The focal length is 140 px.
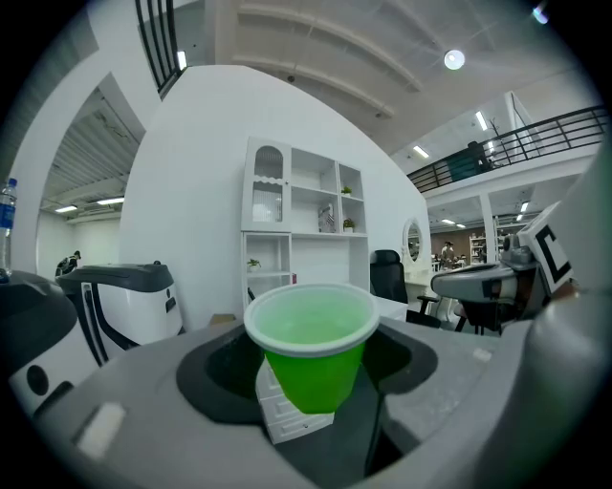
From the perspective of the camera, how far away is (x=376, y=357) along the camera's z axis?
0.258 feet

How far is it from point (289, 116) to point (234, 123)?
571mm

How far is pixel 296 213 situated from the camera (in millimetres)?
1162

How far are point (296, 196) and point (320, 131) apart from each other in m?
0.972

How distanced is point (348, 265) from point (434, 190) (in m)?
4.096

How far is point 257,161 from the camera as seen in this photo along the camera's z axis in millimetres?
791

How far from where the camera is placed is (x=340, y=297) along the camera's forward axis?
0.354ft

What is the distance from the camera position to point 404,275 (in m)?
1.557

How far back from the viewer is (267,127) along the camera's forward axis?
3.694ft

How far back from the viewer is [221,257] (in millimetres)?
960

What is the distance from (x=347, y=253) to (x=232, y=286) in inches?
40.83

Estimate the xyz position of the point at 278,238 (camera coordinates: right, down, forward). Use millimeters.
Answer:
(-197, -51, 976)

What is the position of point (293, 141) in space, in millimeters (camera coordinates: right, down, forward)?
(-140, -1011, 1217)

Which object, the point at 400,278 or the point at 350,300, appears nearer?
the point at 350,300

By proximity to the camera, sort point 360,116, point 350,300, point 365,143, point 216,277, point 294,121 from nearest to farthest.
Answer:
point 350,300
point 216,277
point 294,121
point 365,143
point 360,116

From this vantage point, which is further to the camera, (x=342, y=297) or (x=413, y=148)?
(x=413, y=148)

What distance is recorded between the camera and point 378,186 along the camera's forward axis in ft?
5.263
